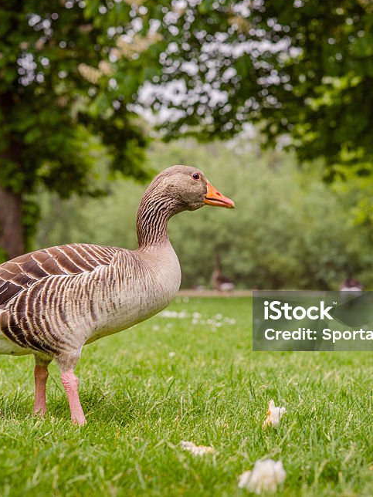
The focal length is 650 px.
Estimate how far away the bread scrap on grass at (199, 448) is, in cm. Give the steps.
Endpoints: (179, 444), (214, 453)
Real size ~ 16.1 cm
Size in the image = sqrt((214 - 179)**2 + (453 - 444)**2) = 36 px
Distance = focal length * real size / size in the image = 650 * 16.1 / 36 = 290.7 cm
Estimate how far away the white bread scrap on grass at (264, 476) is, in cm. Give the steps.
Endpoints: (239, 476), (285, 476)
Real size ~ 17.1 cm
Size in the image = 285 - 239 = 46 px
Distance = focal length * real size / size in the image = 650 * 17.1 / 46 = 241.6 cm
